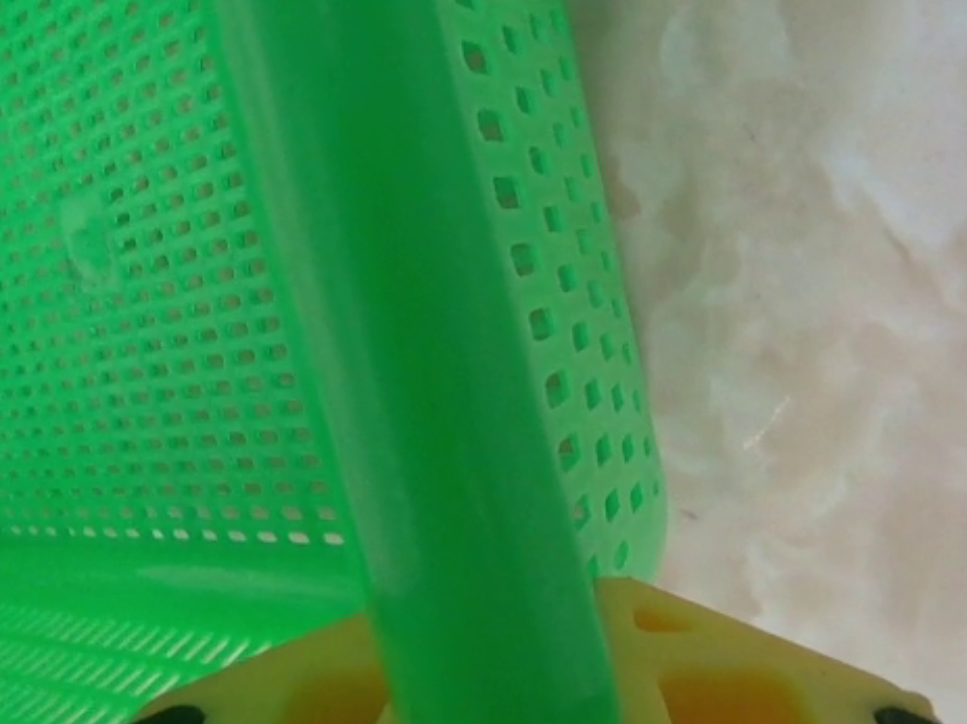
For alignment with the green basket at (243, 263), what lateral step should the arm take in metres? left by 0.078 m
